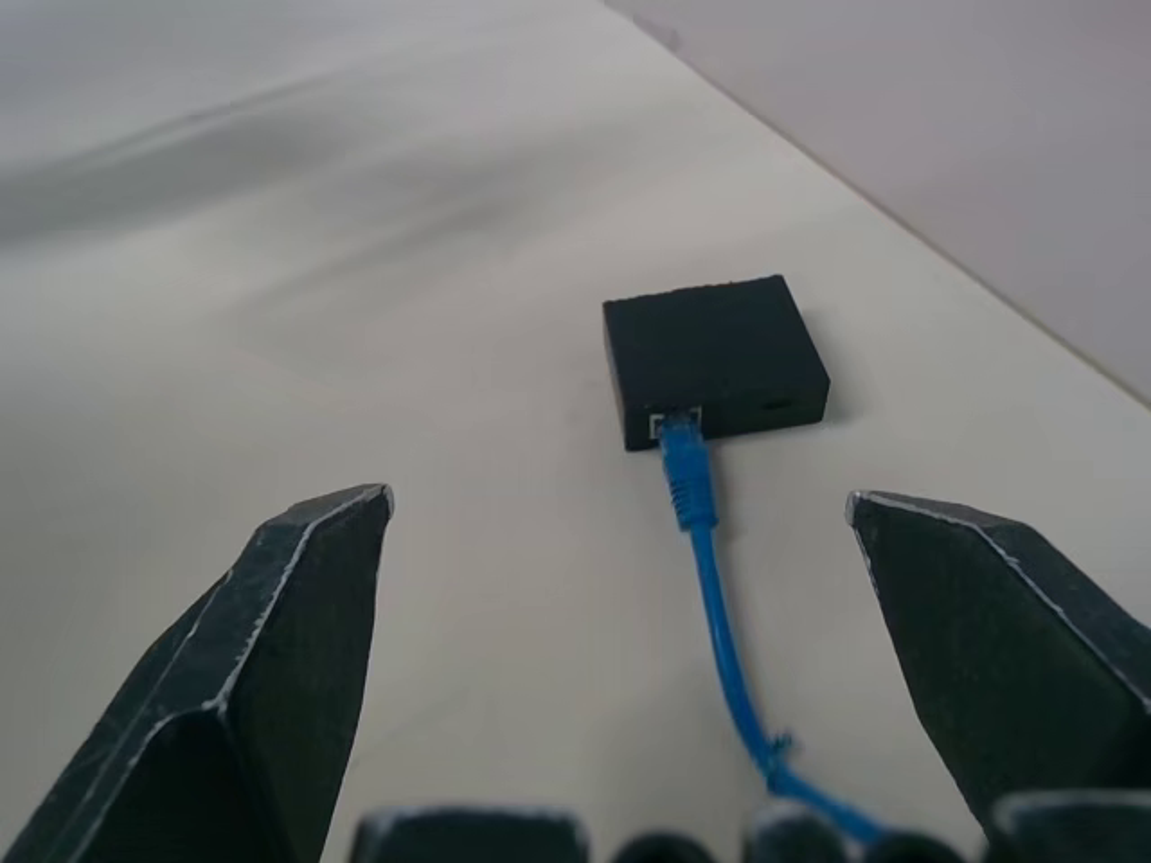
Q: Tell me the distance between the camera and the small black box at (716, 351). Give it in inches. Round it.
A: 8 in
Q: Would the small black box at (716, 351) go between two walls 5 in apart?
A: yes
